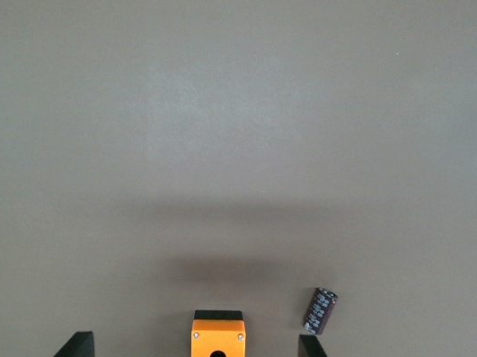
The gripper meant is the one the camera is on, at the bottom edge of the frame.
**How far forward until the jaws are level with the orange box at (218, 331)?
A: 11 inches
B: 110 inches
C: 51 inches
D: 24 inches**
A

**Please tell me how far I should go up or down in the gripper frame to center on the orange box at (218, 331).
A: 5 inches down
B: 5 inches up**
A

